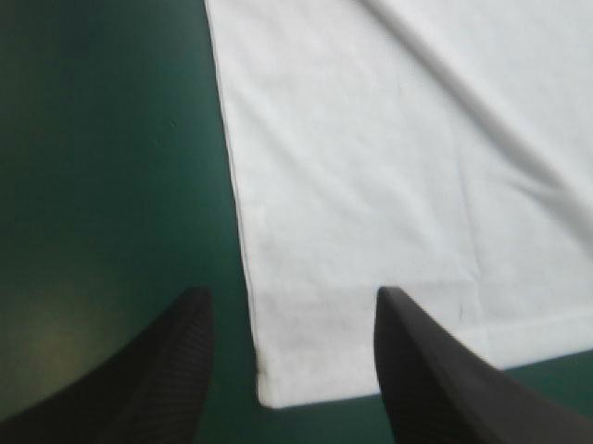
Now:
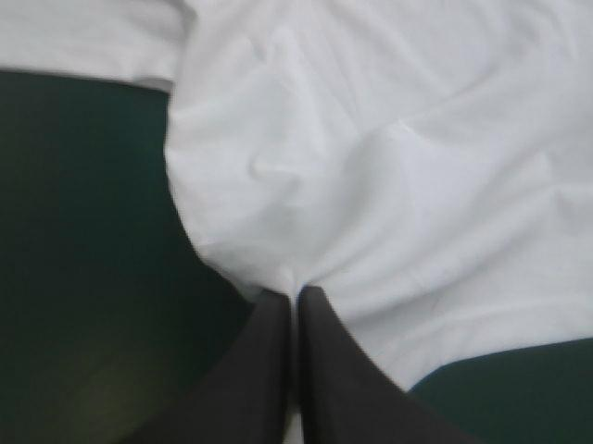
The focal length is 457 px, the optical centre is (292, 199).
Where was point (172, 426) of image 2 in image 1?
on the gripper
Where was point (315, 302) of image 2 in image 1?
on the gripper
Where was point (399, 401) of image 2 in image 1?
on the gripper
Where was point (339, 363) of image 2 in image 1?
on the gripper
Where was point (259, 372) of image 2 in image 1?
on the gripper
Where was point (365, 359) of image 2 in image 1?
on the gripper
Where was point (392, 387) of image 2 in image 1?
on the gripper
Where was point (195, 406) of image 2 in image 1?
on the gripper
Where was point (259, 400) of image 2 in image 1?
on the gripper
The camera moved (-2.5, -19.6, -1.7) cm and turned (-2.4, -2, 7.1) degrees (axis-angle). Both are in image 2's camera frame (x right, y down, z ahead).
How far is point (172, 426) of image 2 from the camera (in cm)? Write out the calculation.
In image 1: it moves with the camera, so can't triangulate
Depth by eye ≈ 6.1 cm
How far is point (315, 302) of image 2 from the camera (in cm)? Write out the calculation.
In image 1: it moves with the camera, so can't triangulate
Depth by eye ≈ 10.5 cm
